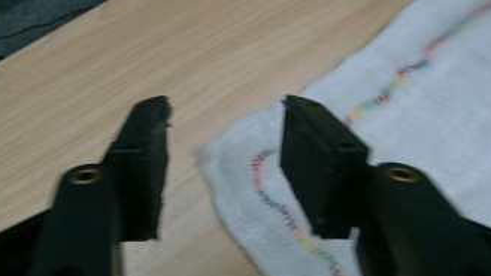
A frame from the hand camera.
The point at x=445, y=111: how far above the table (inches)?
0.0in
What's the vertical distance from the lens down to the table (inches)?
6.8in
